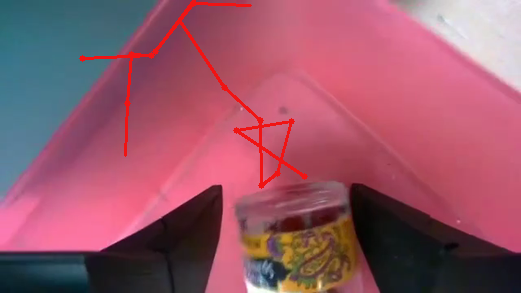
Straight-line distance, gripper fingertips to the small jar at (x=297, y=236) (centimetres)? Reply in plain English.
Approximately 3 cm.
